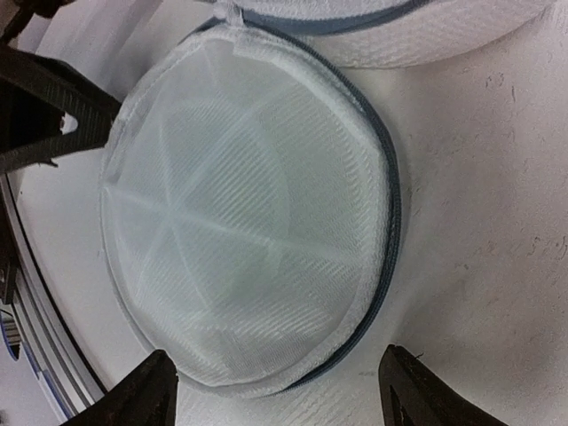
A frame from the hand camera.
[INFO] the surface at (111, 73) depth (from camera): 7.3 in
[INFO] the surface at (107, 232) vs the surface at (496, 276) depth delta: 2.7 in
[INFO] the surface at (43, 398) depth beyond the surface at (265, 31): 3.3 in
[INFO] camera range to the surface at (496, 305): 3.2 in
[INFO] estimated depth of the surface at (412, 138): 3.9 in
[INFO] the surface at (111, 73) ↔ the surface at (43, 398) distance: 11.6 in
